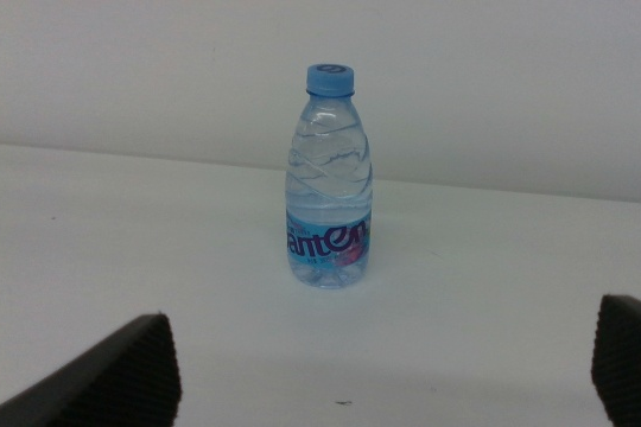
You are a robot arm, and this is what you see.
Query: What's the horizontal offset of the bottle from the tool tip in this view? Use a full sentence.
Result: The left/right displacement of the bottle relative to the tool tip is 3.2 centimetres left.
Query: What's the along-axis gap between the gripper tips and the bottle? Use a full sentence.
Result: In the pointing direction, the distance still to close between the jaws and the bottle is 24.4 centimetres.
